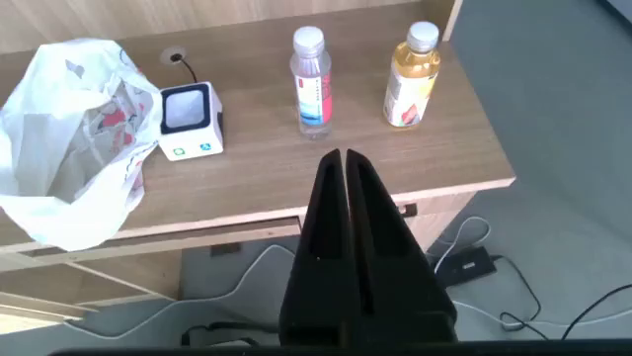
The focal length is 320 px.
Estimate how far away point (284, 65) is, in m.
0.66
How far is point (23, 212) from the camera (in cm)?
41.3
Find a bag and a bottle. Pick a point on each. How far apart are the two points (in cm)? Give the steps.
Bag: pixel (82, 110), depth ≈ 58.0 cm
Bottle: pixel (310, 62), depth ≈ 41.4 cm
Gap in the image plane ≈ 41.7 cm
Depth gap = 58.0 - 41.4 = 16.6 cm
Straight-line distance = sqrt(gap in the image plane^2 + depth gap^2) = sqrt(41.7^2 + 16.6^2) = 44.9 cm
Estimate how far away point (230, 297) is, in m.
1.11
